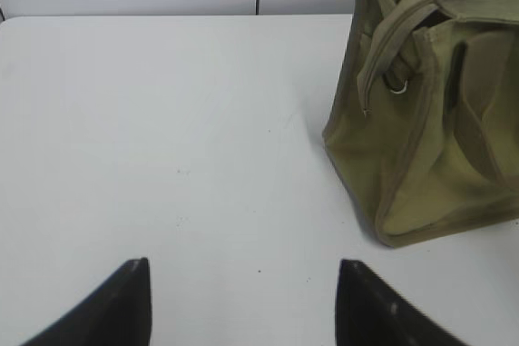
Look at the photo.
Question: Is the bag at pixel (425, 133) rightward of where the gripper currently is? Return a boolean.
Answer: true

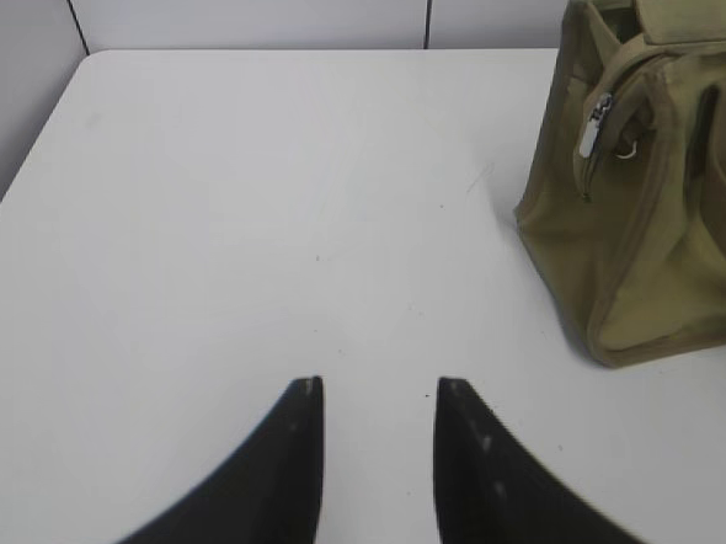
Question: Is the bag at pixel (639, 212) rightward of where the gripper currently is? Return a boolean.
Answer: true

